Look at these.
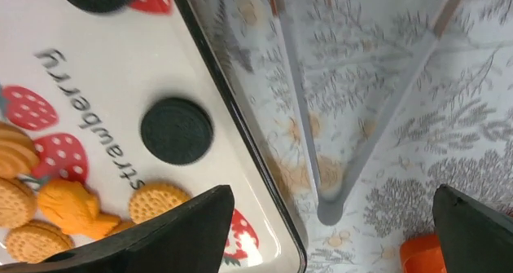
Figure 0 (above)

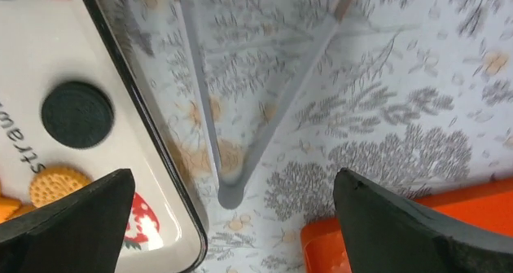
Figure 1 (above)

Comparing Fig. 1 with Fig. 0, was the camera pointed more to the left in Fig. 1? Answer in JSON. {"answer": "no"}
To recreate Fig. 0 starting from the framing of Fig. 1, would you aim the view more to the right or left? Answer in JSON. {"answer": "left"}
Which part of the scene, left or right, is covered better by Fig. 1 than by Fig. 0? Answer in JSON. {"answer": "right"}
